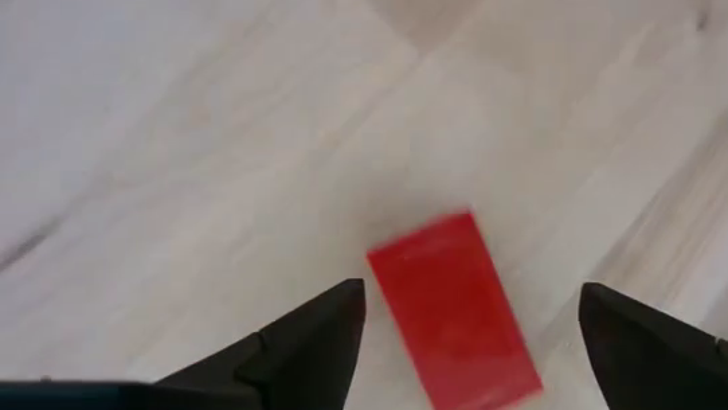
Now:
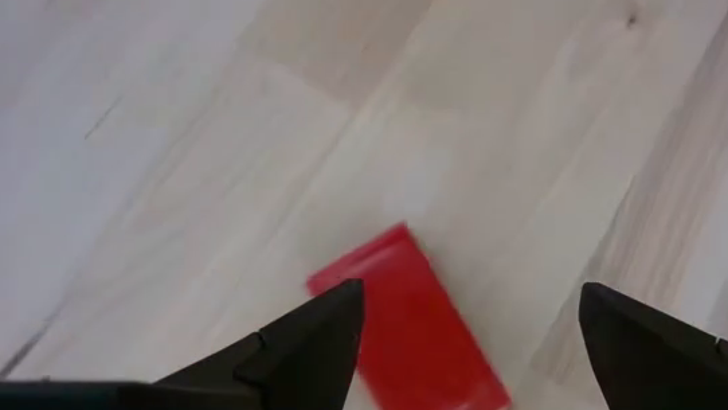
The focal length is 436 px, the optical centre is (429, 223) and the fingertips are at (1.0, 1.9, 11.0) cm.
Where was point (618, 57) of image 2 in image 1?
[682, 56]
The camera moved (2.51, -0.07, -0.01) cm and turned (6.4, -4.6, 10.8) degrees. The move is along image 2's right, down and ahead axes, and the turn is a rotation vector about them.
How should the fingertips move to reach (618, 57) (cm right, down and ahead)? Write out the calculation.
Match in image 1: (682, 56)
Lens distortion: small
Without the rotation = (682, 56) rotated by (-6.4, 4.6, -10.8) degrees = (687, 56)
Shift in x = 687 - 618 = 69 px
Pixels from centre = 687 - 429 = 258 px
Depth = (focal length · move right - pixels from centre · move ahead) / shift = (436 · 2.51 - 258 · (-0.01)) / 69 = (1094.36 - (-2.58)) / 69 = 1096.94 / 69 = 15.9 cm
Right of the camera = (x - centre x) · depth / focal length = (618 - 429) · 15.9 / 436 = 6.9 cm
Down from the camera = (y - centre y) · depth / focal length = (57 - 223) · 15.9 / 436 = -6.1 cm
Offset = (right, down, depth) - fingertips = (6.9, -6.1, 15.9) - (1.0, 1.9, 11.0) = (5.9, -8.0, 4.9) cm
Between the fingers? no
